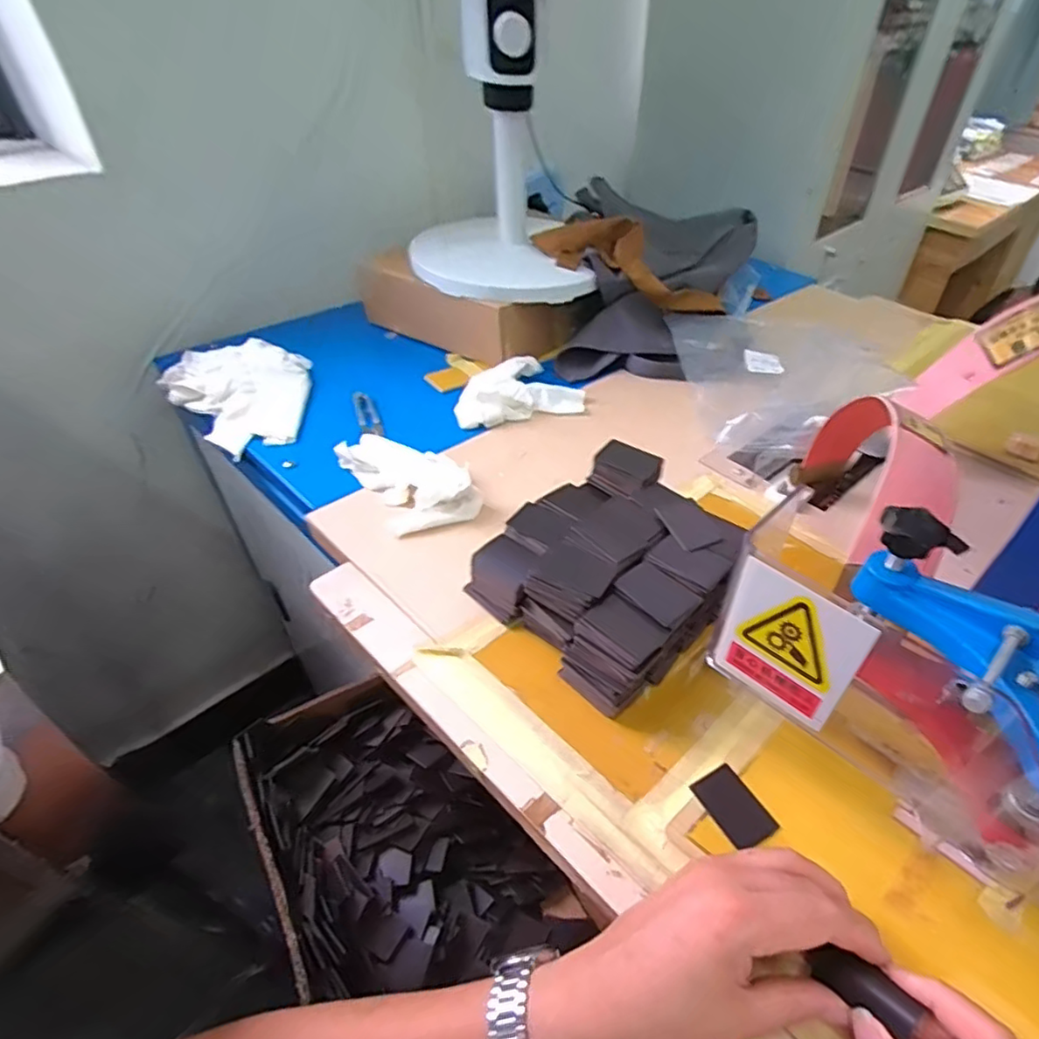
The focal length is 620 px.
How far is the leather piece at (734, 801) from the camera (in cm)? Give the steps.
Endpoints: (706, 774), (762, 843)
True size: about 6.0 cm
Size in pixels = sqrt((762 - 706)^2 + (843 - 774)^2) = 89 px
Distance = focal length * true size / size in pixels = 620 * 6.0 / 89 = 41.8 cm
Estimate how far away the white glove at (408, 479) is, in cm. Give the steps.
Endpoints: (335, 447), (479, 511)
True size: about 16.2 cm
Size in pixels = sqrt((479 - 335)^2 + (511 - 447)^2) = 158 px
Distance = focal length * true size / size in pixels = 620 * 16.2 / 158 = 63.6 cm
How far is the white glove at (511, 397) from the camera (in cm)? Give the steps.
Endpoints: (453, 412), (583, 391)
True size: about 16.3 cm
Size in pixels = sqrt((583 - 453)^2 + (412 - 391)^2) = 132 px
Distance = focal length * true size / size in pixels = 620 * 16.3 / 132 = 76.6 cm
